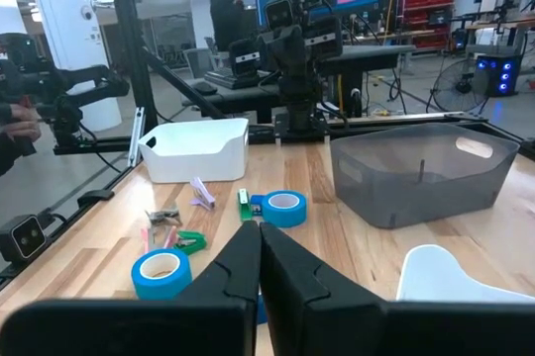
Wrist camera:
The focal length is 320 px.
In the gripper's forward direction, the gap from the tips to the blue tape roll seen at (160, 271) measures 19.3 centimeters.
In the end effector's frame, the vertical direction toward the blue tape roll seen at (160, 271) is down.
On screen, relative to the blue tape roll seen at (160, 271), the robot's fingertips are higher.
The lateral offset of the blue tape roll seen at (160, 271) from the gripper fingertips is 8.2 centimeters to the left.
